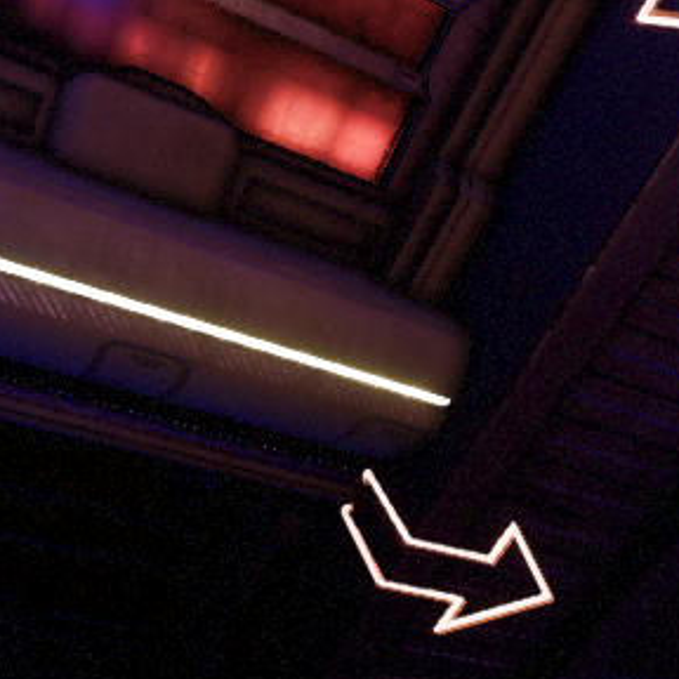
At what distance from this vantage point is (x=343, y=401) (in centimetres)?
520

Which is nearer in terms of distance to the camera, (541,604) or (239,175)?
(239,175)

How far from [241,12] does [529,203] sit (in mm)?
2265

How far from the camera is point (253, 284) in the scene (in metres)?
4.77

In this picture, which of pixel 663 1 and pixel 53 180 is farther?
pixel 663 1

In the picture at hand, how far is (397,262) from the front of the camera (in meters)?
5.75

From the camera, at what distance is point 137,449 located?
5.24 meters

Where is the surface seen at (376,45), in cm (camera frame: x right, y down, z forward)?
(17, -195, 555)

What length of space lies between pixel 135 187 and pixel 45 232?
0.97 meters

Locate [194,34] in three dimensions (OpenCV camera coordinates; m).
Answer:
(-0.99, -1.96, 5.11)

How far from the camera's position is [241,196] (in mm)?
5445

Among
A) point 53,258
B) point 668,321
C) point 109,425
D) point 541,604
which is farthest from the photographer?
point 541,604

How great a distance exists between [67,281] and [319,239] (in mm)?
2091

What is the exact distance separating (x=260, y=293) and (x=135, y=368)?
3.02ft

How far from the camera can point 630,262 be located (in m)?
4.93

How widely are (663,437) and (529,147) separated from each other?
2.30m

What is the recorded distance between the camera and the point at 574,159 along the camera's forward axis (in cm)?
531

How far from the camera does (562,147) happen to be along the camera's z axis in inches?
215

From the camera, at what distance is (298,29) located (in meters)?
5.26

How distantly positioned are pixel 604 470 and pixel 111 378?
12.1ft

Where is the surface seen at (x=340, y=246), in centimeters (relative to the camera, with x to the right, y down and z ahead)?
(-5, -66, 586)

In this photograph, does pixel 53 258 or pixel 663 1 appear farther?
pixel 663 1

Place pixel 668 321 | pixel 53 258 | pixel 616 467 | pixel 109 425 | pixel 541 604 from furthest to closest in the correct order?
pixel 541 604 > pixel 616 467 > pixel 668 321 > pixel 109 425 > pixel 53 258
